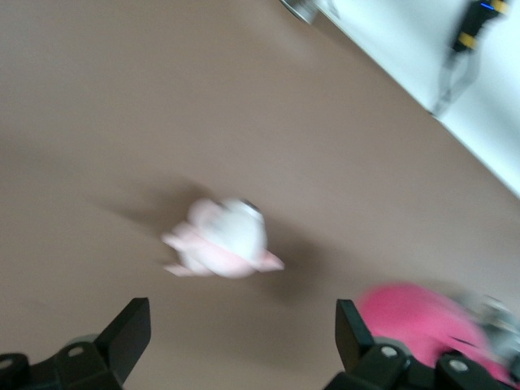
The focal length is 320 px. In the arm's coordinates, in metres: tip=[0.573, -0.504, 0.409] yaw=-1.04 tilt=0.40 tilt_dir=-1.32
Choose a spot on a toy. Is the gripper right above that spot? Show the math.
Toy: pixel (221, 241)
Going straight down, the gripper lands at: (165, 193)
Offset right in the image ≈ 0.054 m
Offset up in the image ≈ -0.043 m
Image right, in the arm's axes = (cos(yaw), sin(yaw)) = (cos(-1.04), sin(-1.04)) = (0.506, -0.862)
Image up, in the arm's axes = (-sin(yaw), cos(yaw)) = (0.862, 0.506)
Move = offset right · image right + offset up · image up = 0.054 · (0.506, -0.862) + (-0.043) · (0.862, 0.506) = (-0.010, -0.068) m
Goal = tip + move = (0.573, -0.504) + (-0.010, -0.068) = (0.563, -0.572) m
Distance to move = √((-0.010)² + (-0.068)²) = 0.069 m
Lined up (within 0.02 m)? 0.069 ≥ 0.02, so no
